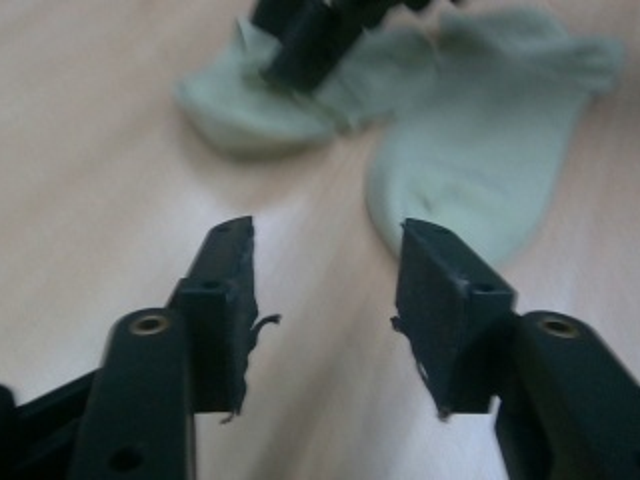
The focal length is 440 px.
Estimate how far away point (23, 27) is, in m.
0.255
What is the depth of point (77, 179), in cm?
19.2
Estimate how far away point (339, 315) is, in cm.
15.8
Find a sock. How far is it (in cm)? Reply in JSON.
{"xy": [467, 165], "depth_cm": 19.2}
